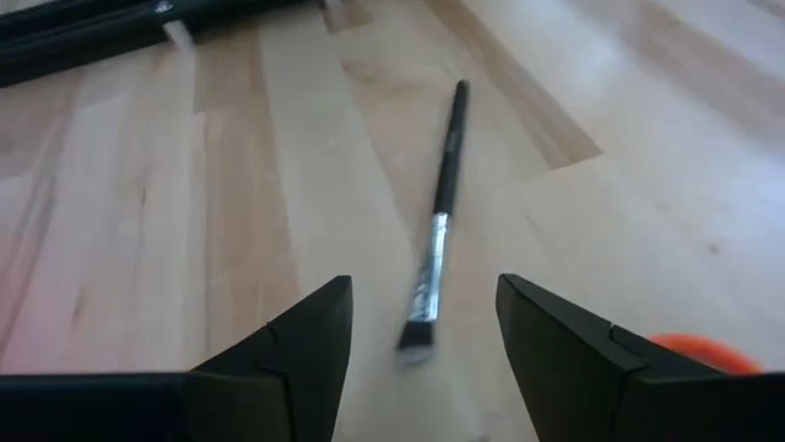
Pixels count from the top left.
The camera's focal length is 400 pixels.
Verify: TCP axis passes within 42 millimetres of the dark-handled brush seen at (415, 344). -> Yes.
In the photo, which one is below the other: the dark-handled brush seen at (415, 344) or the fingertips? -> The dark-handled brush seen at (415, 344).
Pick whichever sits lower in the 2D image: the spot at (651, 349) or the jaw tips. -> The spot at (651, 349).
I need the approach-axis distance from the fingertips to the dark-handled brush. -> 7 millimetres.
